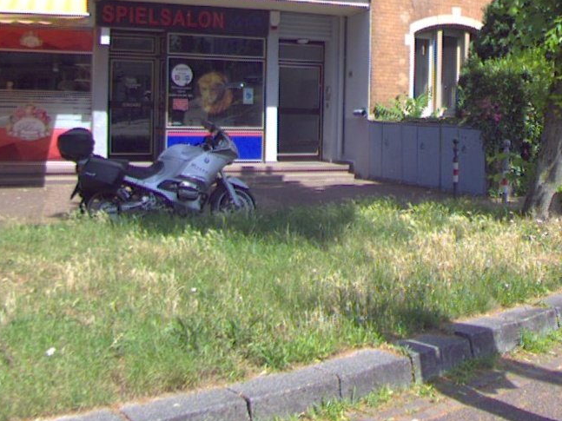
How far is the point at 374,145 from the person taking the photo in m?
17.5

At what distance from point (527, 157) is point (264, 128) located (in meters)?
9.08

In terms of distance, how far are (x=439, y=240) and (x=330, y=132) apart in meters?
11.1

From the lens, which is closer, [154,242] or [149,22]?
[154,242]

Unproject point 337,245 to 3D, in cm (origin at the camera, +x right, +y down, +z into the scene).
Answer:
(49, 29, 747)

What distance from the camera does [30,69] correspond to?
79.5 ft

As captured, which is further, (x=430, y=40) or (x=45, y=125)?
(x=430, y=40)

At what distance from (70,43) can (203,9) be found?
2661 mm

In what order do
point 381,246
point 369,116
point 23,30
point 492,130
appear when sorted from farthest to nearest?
1. point 369,116
2. point 23,30
3. point 492,130
4. point 381,246

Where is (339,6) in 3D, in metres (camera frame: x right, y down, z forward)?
(1.21, -4.10, 17.70)

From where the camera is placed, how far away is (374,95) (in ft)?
57.9

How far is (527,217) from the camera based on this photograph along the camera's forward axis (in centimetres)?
894

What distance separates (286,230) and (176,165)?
8.30ft

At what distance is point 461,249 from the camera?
7.09m

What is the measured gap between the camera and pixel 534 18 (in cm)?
873

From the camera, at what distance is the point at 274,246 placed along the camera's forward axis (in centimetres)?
696

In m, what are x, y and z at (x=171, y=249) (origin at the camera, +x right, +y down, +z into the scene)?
(-0.85, 0.28, 6.90)

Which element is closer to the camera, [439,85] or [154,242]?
[154,242]

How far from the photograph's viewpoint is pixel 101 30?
53.0 feet

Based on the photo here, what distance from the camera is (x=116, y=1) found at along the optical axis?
16.7m

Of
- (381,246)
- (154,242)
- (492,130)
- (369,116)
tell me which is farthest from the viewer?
(369,116)

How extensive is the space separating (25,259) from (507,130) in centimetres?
946

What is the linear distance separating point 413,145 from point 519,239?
8151mm
